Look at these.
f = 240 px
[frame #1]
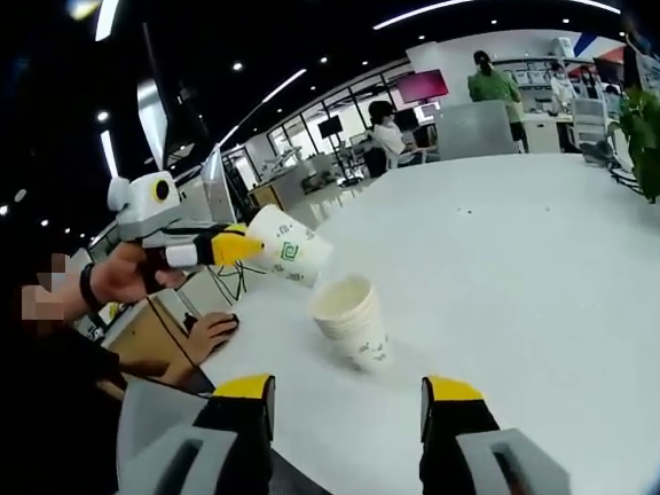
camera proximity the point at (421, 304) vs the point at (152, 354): point at (421, 304)
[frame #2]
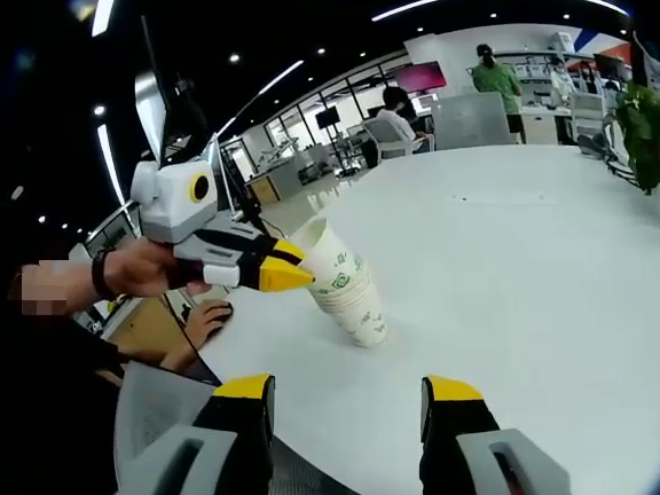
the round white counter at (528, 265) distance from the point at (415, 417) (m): 0.272
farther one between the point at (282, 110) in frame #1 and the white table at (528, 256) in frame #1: point at (282, 110) in frame #1
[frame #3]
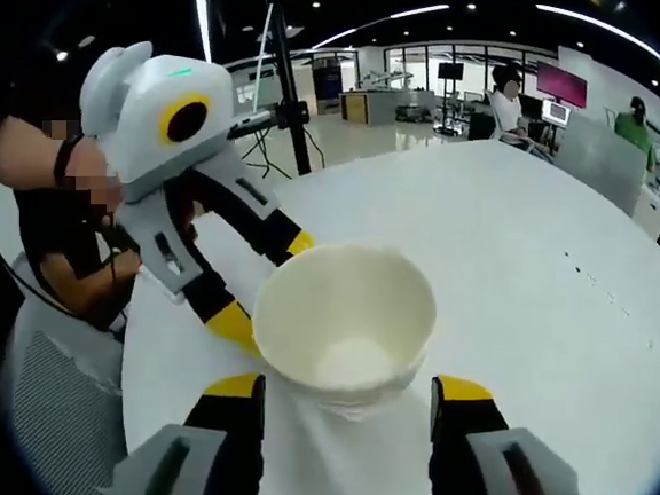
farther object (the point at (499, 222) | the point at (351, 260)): point at (499, 222)
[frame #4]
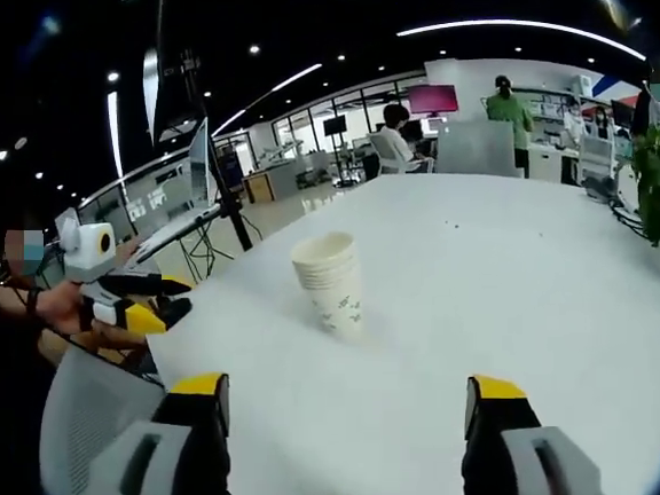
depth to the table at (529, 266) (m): 0.296
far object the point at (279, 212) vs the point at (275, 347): point at (279, 212)
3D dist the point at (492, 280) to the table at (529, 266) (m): 0.088
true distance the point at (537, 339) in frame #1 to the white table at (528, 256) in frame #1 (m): 0.174
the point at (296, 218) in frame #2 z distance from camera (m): 3.554
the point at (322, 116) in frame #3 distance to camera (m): 5.962
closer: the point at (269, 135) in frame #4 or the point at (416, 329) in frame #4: point at (416, 329) in frame #4
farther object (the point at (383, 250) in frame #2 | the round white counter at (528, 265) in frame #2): point at (383, 250) in frame #2
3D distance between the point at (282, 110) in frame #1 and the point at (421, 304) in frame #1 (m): 6.454
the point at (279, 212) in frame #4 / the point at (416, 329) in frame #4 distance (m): 3.966
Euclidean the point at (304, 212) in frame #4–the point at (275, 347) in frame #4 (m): 3.447
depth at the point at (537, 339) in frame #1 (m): 0.187
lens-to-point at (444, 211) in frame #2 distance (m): 0.507
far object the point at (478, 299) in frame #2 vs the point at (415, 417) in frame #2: point at (478, 299) in frame #2
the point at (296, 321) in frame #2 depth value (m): 0.398
